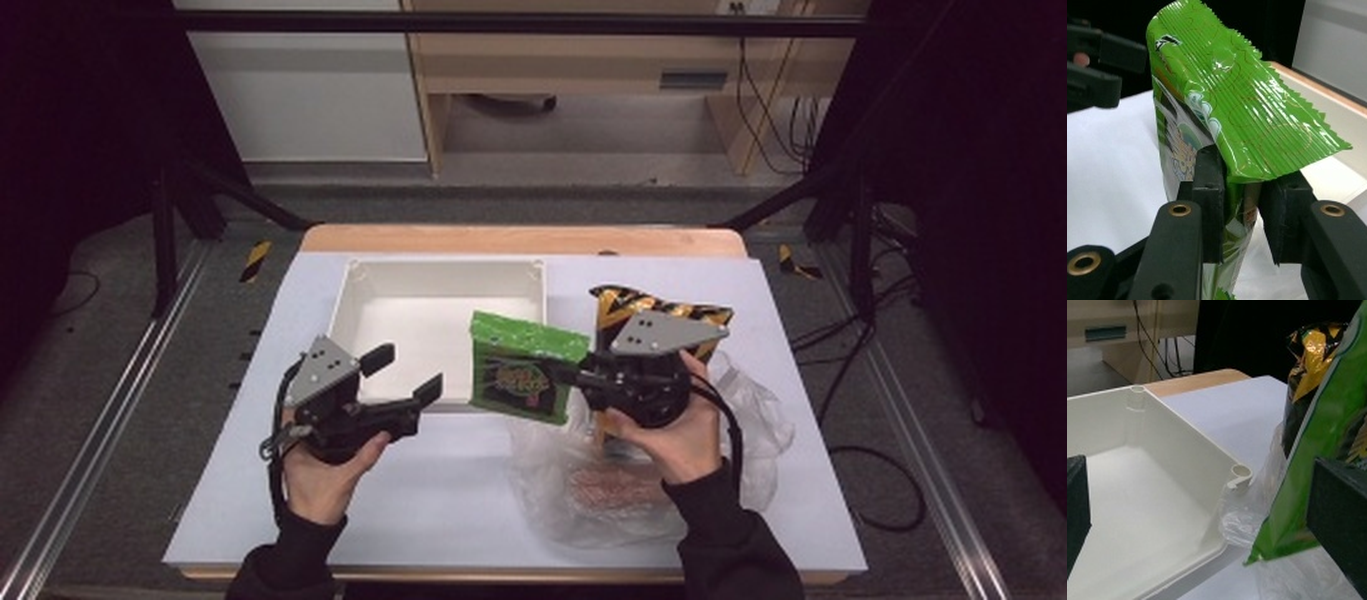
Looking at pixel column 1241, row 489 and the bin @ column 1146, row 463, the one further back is the bin @ column 1146, row 463.
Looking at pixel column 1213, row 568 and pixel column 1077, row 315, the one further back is pixel column 1077, row 315.
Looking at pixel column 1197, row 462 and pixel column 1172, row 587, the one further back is pixel column 1197, row 462.
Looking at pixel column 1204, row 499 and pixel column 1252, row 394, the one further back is pixel column 1252, row 394.
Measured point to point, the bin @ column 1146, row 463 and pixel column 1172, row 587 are 17.1 cm apart.
